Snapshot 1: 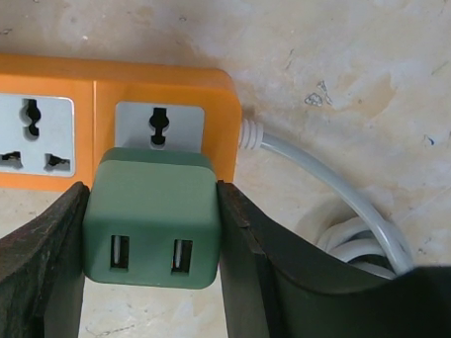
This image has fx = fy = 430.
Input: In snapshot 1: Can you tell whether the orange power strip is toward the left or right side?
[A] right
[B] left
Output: B
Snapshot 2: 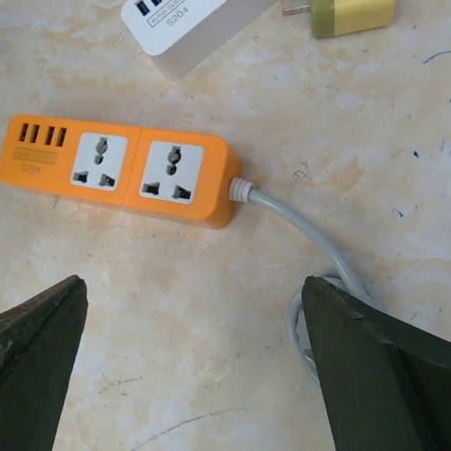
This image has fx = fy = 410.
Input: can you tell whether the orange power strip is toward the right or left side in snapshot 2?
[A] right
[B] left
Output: B
